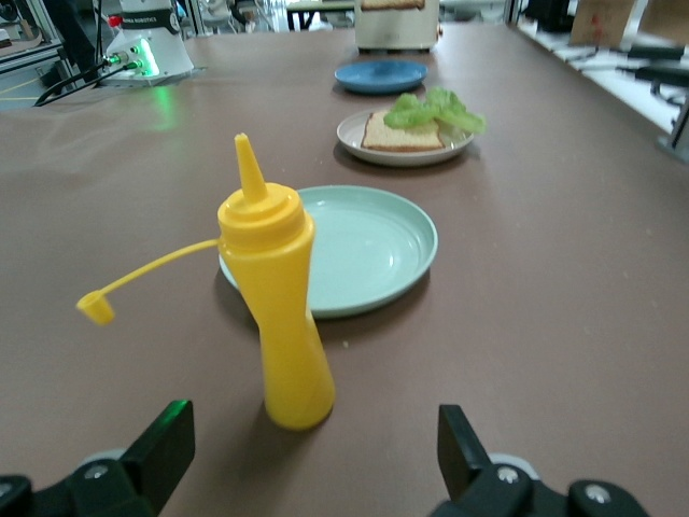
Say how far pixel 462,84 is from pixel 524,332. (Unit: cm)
approximately 70.9 centimetres
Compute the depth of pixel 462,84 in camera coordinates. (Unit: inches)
approximately 34.3 inches
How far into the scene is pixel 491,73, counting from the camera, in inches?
approximately 36.7 inches
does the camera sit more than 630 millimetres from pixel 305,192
no
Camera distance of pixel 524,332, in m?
approximately 0.312 metres
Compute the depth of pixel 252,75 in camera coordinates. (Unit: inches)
approximately 39.9 inches
